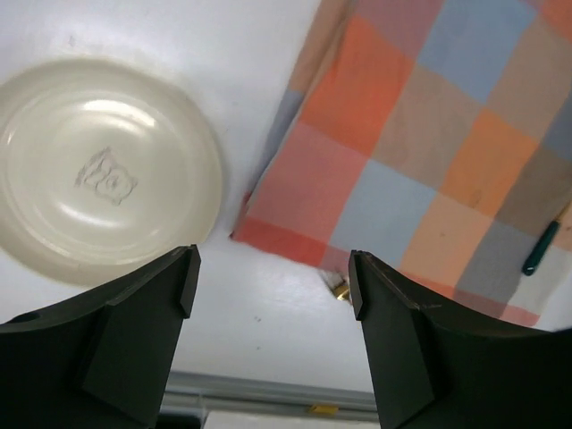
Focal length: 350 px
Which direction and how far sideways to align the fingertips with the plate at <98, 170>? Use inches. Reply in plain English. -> To line the gripper up with the plate at <98, 170>, it needs to move 6.4 inches left.
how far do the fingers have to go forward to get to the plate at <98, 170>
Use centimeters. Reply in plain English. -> The plate at <98, 170> lies ahead of the gripper tips, along the gripper axis, by 14.6 centimeters.
